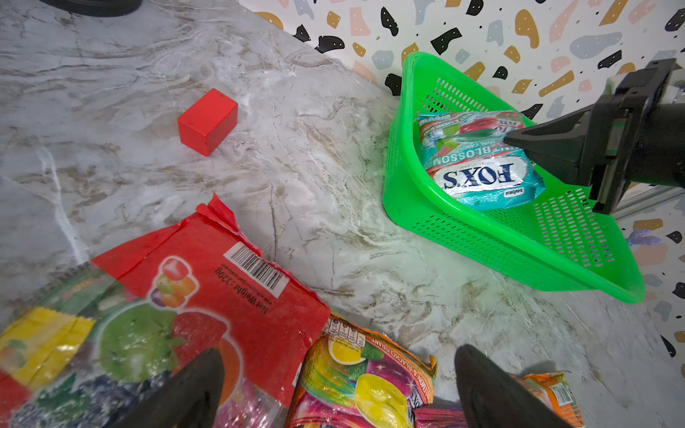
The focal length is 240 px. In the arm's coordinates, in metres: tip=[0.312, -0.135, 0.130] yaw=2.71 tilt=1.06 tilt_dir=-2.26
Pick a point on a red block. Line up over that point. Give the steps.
Red block: pixel (208, 121)
Going straight down, the gripper lands at: (290, 365)
Error right in the image ≈ -0.094 m
Error up in the image ≈ 0.187 m
Image right, in the arm's axes = (cos(yaw), sin(yaw)) = (cos(2.71), sin(2.71)) = (-0.908, 0.418)
Image up, in the arm's axes = (-sin(yaw), cos(yaw)) = (-0.418, -0.908)
Move = error right × image right + error up × image up = -0.094 × (-0.908, 0.418) + 0.187 × (-0.418, -0.908) = (0.007, -0.209) m
Target = tip + move = (0.312, -0.135) + (0.007, -0.209) = (0.319, -0.344) m
Length of the move = √(0.007² + (-0.209)²) = 0.209 m
Lined up before moving (within 0.02 m)? 0.209 ≥ 0.02, so no
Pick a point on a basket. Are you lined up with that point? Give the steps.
Basket: pixel (555, 256)
Going straight down, the gripper lands at: (290, 365)
Error right in the image ≈ 0.255 m
Error up in the image ≈ 0.093 m
Image right, in the arm's axes = (cos(yaw), sin(yaw)) = (cos(2.71), sin(2.71)) = (-0.908, 0.418)
Image up, in the arm's axes = (-sin(yaw), cos(yaw)) = (-0.418, -0.908)
Move = error right × image right + error up × image up = 0.255 × (-0.908, 0.418) + 0.093 × (-0.418, -0.908) = (-0.270, 0.022) m
Target = tip + move = (0.312, -0.135) + (-0.270, 0.022) = (0.042, -0.113) m
Length of the move = √((-0.270)² + 0.022²) = 0.271 m
Lined up (within 0.02 m)? 0.271 ≥ 0.02, so no
